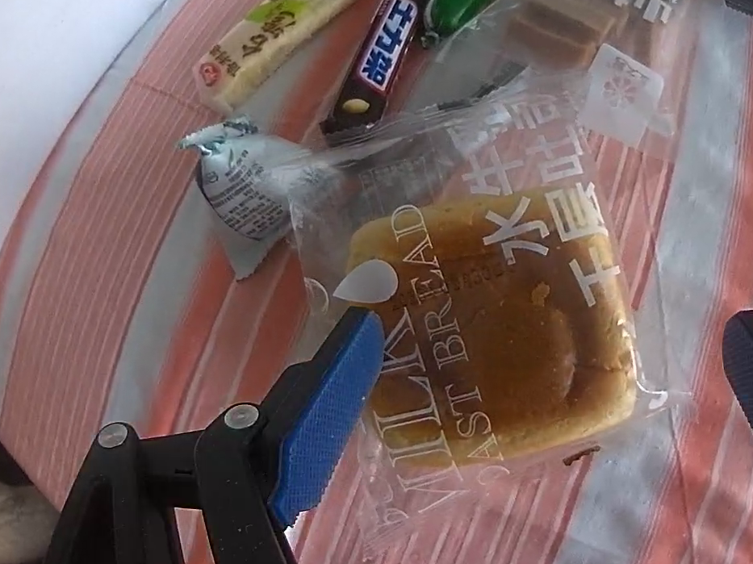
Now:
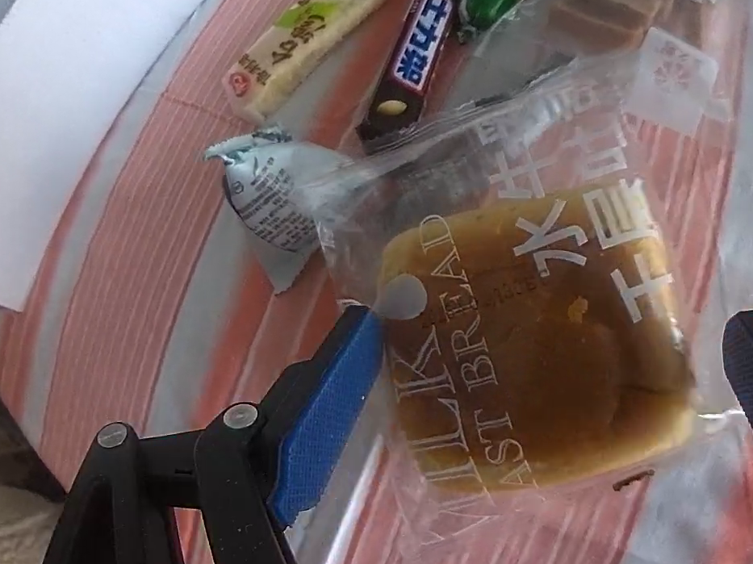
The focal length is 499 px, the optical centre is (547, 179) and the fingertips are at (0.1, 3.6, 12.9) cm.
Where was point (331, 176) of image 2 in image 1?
[300, 169]
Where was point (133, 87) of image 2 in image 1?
[103, 70]
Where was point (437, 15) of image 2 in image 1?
[403, 20]
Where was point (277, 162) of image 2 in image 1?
[250, 154]
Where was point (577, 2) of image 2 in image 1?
[535, 16]
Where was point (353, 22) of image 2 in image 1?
[321, 21]
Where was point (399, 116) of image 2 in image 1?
[362, 114]
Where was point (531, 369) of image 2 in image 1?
[495, 348]
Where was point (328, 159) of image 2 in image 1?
[294, 152]
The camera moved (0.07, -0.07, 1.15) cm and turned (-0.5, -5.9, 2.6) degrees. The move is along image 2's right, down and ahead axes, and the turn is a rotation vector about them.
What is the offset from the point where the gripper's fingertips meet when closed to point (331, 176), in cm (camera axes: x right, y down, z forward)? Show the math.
Same point in image 1: (300, 169)
Lens distortion: too large to triangulate
Estimated depth ≈ 14.7 cm
Right of the camera ≈ -6.8 cm
Down from the camera ≈ -0.1 cm
From the fingertips = (right, down, depth) - fingertips = (-6.8, -0.1, 14.7) - (0.1, 3.6, 12.9) = (-6.9, -3.7, 1.8) cm
Between the fingers? no
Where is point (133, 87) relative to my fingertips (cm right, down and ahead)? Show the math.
Same point in image 1: (103, 70)
Lens distortion: too large to triangulate
Estimated depth ≈ 20.3 cm
Right of the camera ≈ -23.2 cm
Down from the camera ≈ -5.1 cm
From the fingertips = (right, down, depth) - fingertips = (-23.2, -5.1, 20.3) - (0.1, 3.6, 12.9) = (-23.3, -8.7, 7.4) cm
Between the fingers? no
